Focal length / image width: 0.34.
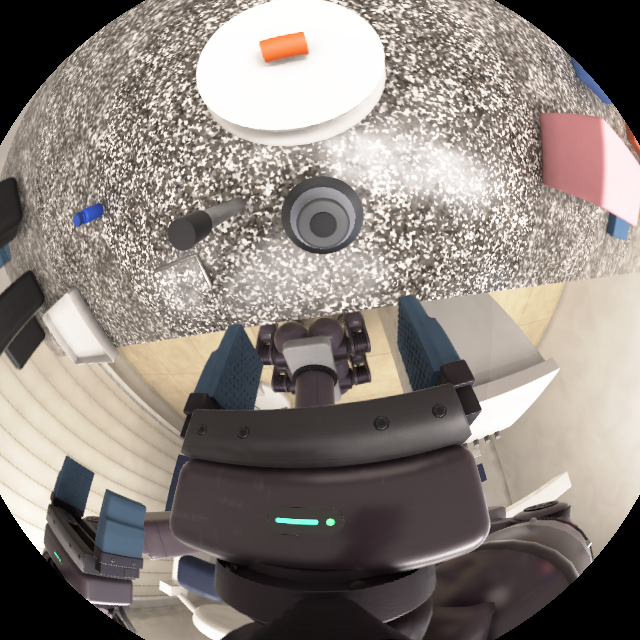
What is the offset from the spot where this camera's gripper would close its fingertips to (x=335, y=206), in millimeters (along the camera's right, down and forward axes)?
(14, -122, 68)

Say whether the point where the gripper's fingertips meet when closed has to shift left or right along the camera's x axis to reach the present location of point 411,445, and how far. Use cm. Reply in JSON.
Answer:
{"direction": "right", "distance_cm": 2.3}

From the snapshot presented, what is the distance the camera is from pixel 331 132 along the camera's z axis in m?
0.180

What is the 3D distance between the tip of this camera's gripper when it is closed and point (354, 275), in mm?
186

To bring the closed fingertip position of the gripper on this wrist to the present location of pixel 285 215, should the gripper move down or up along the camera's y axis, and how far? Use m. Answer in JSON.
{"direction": "up", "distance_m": 0.135}

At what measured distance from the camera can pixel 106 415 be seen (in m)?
1.318

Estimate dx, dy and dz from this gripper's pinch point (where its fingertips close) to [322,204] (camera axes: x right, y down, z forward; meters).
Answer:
(0.001, -0.124, 0.067)

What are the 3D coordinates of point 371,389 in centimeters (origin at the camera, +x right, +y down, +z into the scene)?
(49.7, 67.1, 201.1)

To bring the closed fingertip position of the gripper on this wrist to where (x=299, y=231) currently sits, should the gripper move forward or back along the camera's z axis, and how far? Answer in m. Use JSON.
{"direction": "forward", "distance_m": 0.085}

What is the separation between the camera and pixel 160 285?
29.8cm

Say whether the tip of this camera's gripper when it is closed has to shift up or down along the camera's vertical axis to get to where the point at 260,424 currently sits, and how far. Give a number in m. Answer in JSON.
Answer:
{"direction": "down", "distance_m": 0.025}

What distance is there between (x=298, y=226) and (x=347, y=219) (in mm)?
51

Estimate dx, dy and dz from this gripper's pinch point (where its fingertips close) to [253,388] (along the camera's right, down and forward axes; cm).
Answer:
(-4.2, 3.3, -0.6)

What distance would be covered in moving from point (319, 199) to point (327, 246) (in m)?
0.052

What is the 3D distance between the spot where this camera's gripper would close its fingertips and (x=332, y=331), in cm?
71.8

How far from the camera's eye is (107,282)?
0.284m

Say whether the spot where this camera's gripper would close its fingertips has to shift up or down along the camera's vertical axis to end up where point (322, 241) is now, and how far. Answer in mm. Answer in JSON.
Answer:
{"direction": "up", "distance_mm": 92}

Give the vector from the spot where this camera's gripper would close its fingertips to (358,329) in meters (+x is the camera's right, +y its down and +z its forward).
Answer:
(0.169, 0.033, 0.834)

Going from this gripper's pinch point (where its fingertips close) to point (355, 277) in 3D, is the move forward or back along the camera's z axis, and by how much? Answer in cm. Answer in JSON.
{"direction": "forward", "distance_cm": 16.7}

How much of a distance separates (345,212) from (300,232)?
5.1 centimetres
